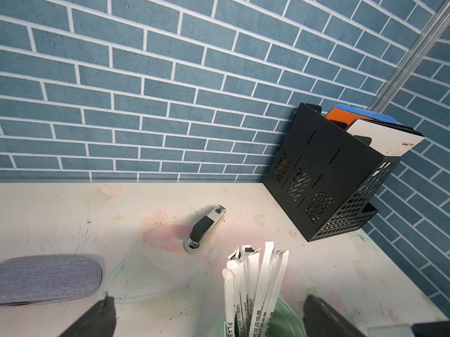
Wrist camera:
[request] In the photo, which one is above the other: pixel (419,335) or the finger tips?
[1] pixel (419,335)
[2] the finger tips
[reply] [2]
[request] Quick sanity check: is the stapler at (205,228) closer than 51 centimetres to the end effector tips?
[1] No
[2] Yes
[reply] [2]
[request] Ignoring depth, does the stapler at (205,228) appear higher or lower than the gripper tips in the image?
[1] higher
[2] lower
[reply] [1]
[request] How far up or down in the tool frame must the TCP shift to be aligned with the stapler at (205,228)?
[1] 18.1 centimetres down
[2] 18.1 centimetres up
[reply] [1]
